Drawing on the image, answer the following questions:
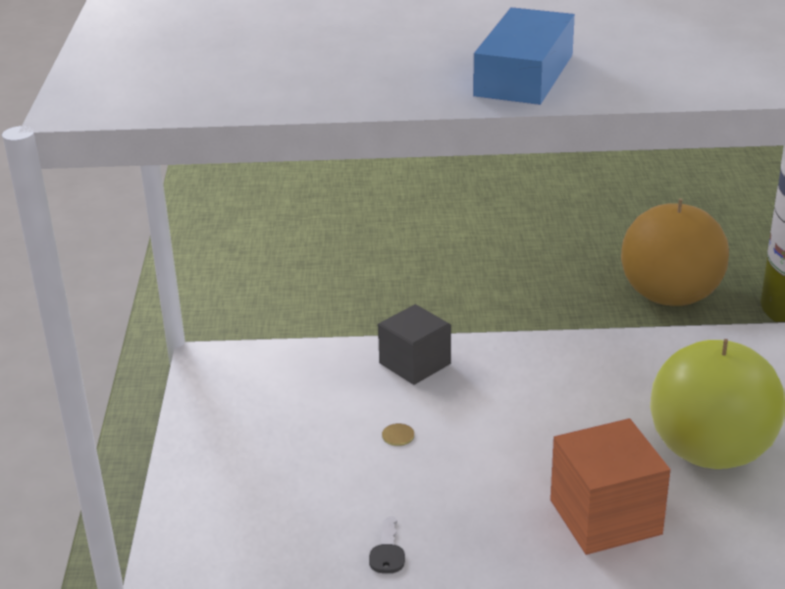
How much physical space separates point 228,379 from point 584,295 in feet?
0.896

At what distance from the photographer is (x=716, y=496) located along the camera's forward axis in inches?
28.84

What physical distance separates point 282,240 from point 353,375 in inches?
8.46

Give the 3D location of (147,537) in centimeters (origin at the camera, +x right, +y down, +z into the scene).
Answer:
(-13.6, 13.5, 71.6)

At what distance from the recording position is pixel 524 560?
694 millimetres

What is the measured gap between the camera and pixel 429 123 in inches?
20.39

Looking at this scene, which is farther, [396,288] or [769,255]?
[396,288]

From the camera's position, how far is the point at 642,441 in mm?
702

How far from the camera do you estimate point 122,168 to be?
106.33 inches

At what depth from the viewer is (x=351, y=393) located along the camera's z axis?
0.823 m

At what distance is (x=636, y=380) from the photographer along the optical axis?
82.6 cm

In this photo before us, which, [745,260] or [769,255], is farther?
[745,260]

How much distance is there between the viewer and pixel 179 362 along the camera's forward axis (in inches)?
33.70

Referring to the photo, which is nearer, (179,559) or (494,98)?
(494,98)

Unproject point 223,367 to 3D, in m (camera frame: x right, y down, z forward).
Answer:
(-0.112, 0.048, 0.850)

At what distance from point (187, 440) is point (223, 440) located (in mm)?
22

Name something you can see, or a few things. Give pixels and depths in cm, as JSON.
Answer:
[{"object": "coin", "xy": [397, 434], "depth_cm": 78.3}, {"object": "cube", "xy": [414, 344], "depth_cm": 81.0}]

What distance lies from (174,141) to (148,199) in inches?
11.67
